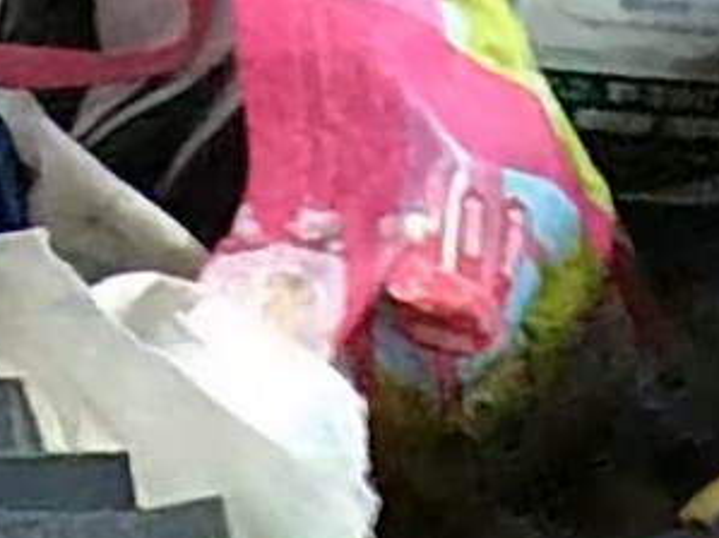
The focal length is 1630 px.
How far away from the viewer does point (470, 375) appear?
59.5 cm

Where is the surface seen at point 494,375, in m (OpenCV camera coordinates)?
(0.049, 0.039, 0.606)

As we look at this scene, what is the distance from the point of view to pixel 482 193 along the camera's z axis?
58.0 centimetres

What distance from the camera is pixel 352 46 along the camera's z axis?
1.799 ft

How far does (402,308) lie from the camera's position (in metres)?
0.565

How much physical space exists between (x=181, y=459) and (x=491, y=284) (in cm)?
13.6

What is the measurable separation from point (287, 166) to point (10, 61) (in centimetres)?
17.5

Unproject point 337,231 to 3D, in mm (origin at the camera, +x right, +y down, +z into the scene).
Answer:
(-7, -12, 537)

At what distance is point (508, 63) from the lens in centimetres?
61.3

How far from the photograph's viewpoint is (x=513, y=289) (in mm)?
578

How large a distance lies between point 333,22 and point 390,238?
0.079 meters

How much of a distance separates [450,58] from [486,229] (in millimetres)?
63

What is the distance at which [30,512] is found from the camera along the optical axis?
446 millimetres

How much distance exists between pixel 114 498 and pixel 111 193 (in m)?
0.173

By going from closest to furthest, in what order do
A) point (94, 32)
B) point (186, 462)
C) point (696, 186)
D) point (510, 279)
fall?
point (186, 462) → point (510, 279) → point (94, 32) → point (696, 186)

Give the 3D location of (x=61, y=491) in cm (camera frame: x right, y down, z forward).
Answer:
(-8.3, 6.2, 45.2)

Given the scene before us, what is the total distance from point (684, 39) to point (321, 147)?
265 millimetres

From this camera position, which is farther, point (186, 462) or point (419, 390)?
point (419, 390)

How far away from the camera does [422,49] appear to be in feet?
1.855

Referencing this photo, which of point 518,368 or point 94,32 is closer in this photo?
point 518,368

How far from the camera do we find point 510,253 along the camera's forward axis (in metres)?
0.579

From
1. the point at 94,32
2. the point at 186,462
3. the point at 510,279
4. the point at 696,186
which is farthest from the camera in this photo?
the point at 696,186
